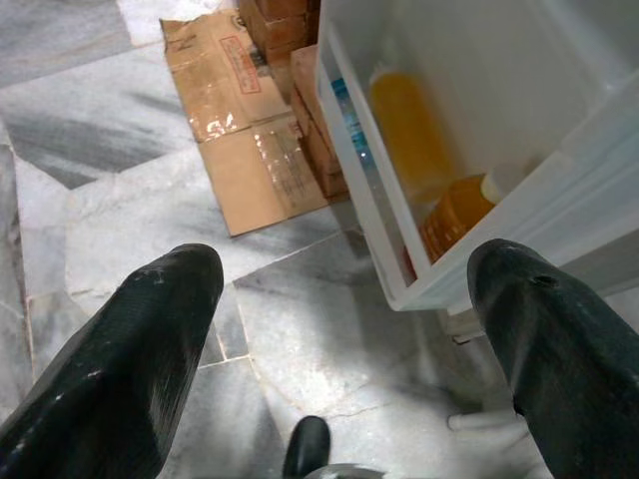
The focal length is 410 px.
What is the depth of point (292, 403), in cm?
67.0
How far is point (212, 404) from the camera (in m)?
0.663
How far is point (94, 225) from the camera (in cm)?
77.6
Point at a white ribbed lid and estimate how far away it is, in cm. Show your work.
Pixel: (504, 177)
Opposite edges: (484, 197), (515, 166)
Span in pixels = √((515 − 484)² + (197 − 166)²) = 44 px
Actual span ≈ 3.1 cm
Distance from the camera = focal length × actual span ÷ span in pixels = 410 × 3.1 ÷ 44 = 28.9 cm
